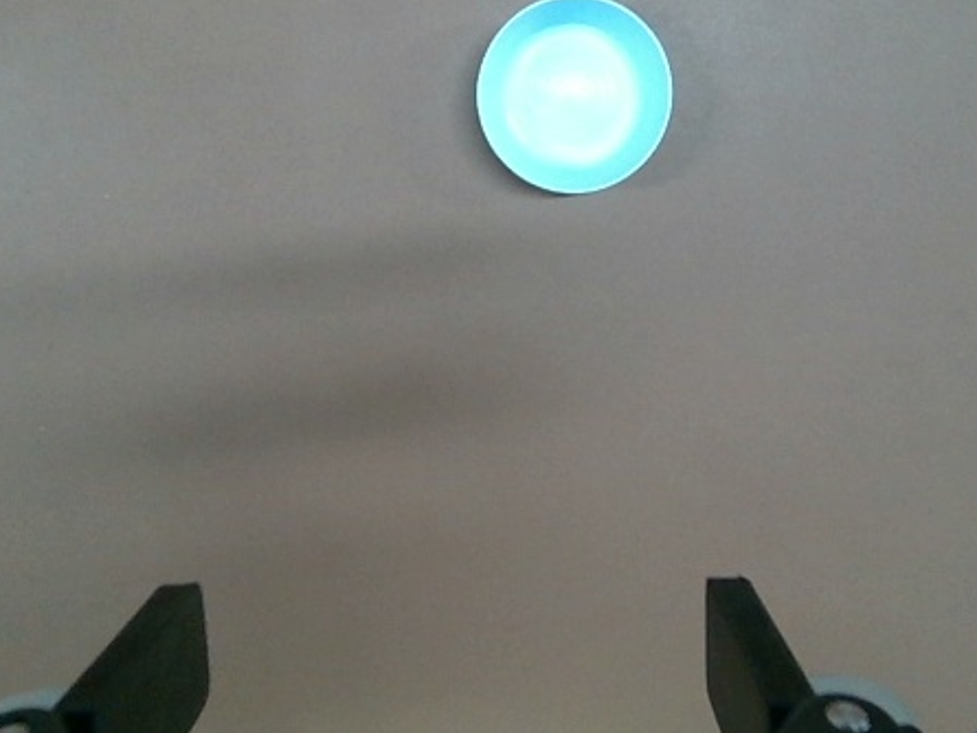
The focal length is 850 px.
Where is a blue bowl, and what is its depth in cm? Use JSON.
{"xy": [574, 77], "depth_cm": 55.8}
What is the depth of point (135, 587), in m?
0.63
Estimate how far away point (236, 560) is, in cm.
62.6
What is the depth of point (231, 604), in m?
0.63
